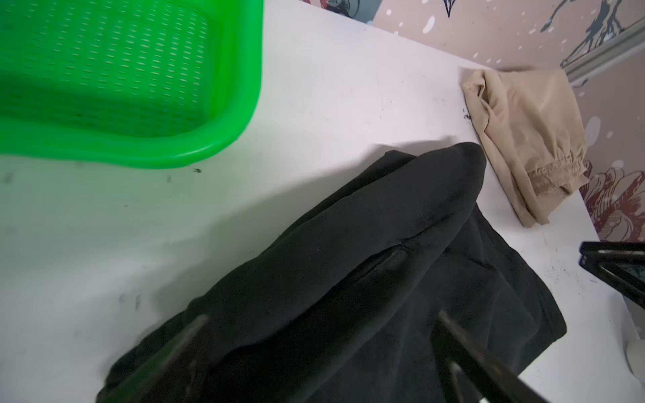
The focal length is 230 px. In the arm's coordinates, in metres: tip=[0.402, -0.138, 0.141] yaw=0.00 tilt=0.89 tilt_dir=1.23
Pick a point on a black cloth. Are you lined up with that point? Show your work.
Black cloth: pixel (348, 272)
Going straight down, the gripper lands at: (263, 305)
Offset right in the picture ≈ 0.057 m
Offset up in the picture ≈ 0.025 m
Picture right, in the arm's axes = (cos(yaw), sin(yaw)) = (cos(0.00), sin(0.00)) = (1.000, 0.000)
Picture up, in the arm's axes = (-sin(yaw), cos(yaw)) = (0.000, 1.000)
Move = offset right * picture right + offset up * picture up = 0.057 * (1.000, 0.000) + 0.025 * (0.000, 1.000) = (0.057, 0.025) m
New position = tip + move = (0.402, -0.138) + (0.057, 0.025) = (0.459, -0.113) m
Distance to move = sqrt(0.057^2 + 0.025^2) = 0.062 m
Lined up (within 0.02 m)? 0.062 >= 0.02, so no
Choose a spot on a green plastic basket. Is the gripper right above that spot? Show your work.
Green plastic basket: pixel (104, 88)
Going straight down, the gripper lands at: (263, 305)
Offset right in the picture ≈ -0.155 m
Offset up in the picture ≈ 0.170 m
Picture right, in the arm's axes = (cos(yaw), sin(yaw)) = (cos(0.00), sin(0.00)) = (1.000, 0.000)
Picture up, in the arm's axes = (-sin(yaw), cos(yaw)) = (0.000, 1.000)
Move = offset right * picture right + offset up * picture up = -0.155 * (1.000, 0.000) + 0.170 * (0.000, 1.000) = (-0.155, 0.170) m
New position = tip + move = (0.402, -0.138) + (-0.155, 0.170) = (0.247, 0.032) m
Distance to move = sqrt((-0.155)^2 + 0.170^2) = 0.230 m
Lined up (within 0.02 m)? 0.230 >= 0.02, so no
